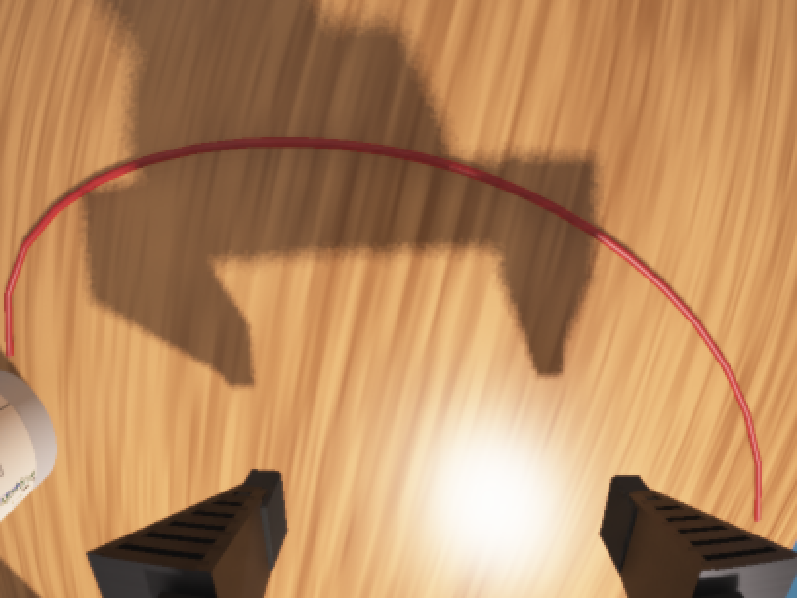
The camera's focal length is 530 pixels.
Tell me whether the jaws would still fall short of pixel (395, 358) once pushed 2.1 centimeters along their axis.
1: No 2: Yes
=> 2: Yes
How much distance separates the camera from pixel (311, 24)?
1: 44 centimeters 2: 24 centimeters 3: 13 centimeters 4: 7 centimeters
=> 3: 13 centimeters
Does the end effector need a leftward or rightward shift to align with pixel (311, 24)?
1: left 2: right
=> 1: left
Would the gripper have to move left or right to meet pixel (395, 358)?
1: left 2: right
=> 1: left
